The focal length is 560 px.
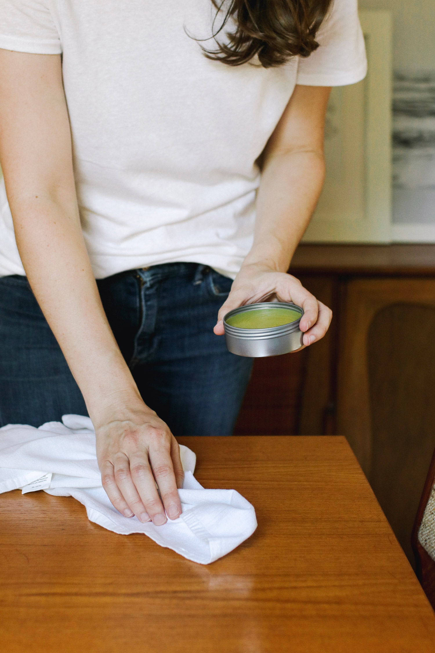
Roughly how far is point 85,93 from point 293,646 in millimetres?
736

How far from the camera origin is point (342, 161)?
1866mm

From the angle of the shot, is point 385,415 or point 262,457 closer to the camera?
point 262,457

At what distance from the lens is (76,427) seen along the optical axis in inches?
31.9

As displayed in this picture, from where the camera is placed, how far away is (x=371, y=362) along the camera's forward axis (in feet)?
5.56

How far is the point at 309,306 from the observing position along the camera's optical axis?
747 millimetres

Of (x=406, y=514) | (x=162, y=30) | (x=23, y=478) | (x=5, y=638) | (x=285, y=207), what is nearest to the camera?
(x=5, y=638)

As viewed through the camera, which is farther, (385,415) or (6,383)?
(385,415)

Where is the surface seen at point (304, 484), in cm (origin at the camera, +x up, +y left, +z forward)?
(-20, -11, 69)

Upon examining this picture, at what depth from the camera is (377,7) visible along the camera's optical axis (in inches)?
72.4

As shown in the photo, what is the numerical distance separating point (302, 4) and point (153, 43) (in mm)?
216

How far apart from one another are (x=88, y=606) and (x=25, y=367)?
0.49 metres

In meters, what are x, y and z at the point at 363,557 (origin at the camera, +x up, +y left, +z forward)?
(-0.23, -0.15, 0.55)

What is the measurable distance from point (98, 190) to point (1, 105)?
0.65ft

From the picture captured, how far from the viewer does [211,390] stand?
40.0 inches

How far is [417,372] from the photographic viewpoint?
65.5 inches

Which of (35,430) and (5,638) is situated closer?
(5,638)

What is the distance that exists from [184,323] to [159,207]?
204 mm

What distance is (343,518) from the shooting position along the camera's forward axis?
2.03ft

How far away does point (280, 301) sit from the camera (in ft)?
2.67

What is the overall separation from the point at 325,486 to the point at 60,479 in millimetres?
325

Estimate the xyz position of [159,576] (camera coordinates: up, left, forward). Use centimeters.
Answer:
(-24, 6, 53)

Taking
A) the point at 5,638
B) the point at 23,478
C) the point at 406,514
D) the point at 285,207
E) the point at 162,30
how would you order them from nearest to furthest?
the point at 5,638 → the point at 23,478 → the point at 162,30 → the point at 285,207 → the point at 406,514
